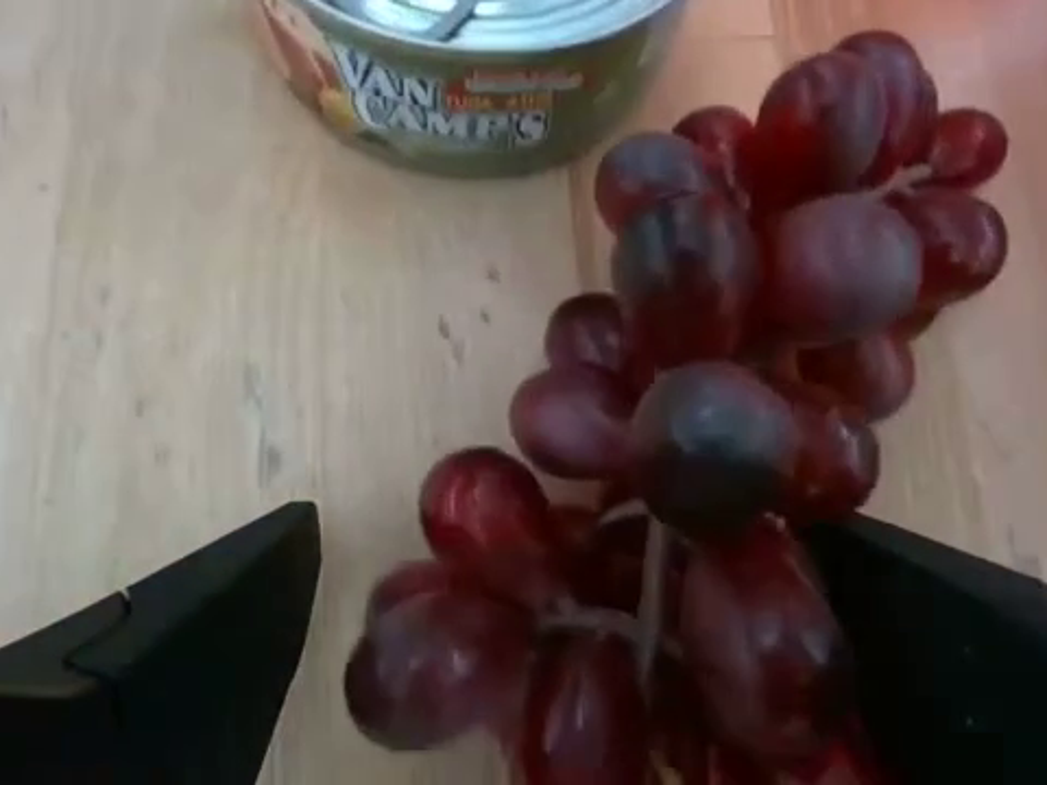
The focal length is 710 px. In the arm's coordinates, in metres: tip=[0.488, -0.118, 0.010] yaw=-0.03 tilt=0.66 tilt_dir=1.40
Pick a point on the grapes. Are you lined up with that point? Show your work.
Grapes: pixel (723, 415)
Where the gripper would land if lowered straight down: (550, 523)
Offset right in the image ≈ 0.011 m
Offset up in the image ≈ 0.006 m
Image right, in the arm's axes = (cos(yaw), sin(yaw)) = (cos(-0.03), sin(-0.03)) = (1.000, -0.030)
Image up, in the arm's axes = (-sin(yaw), cos(yaw)) = (0.030, 1.000)
Move = offset right * image right + offset up * image up = 0.011 * (1.000, -0.030) + 0.006 * (0.030, 1.000) = (0.011, 0.006) m
New position = tip + move = (0.488, -0.118) + (0.011, 0.006) = (0.499, -0.112) m
Length of the move = sqrt(0.011^2 + 0.006^2) = 0.013 m
Lined up (within 0.02 m)? 0.013 < 0.02, so yes
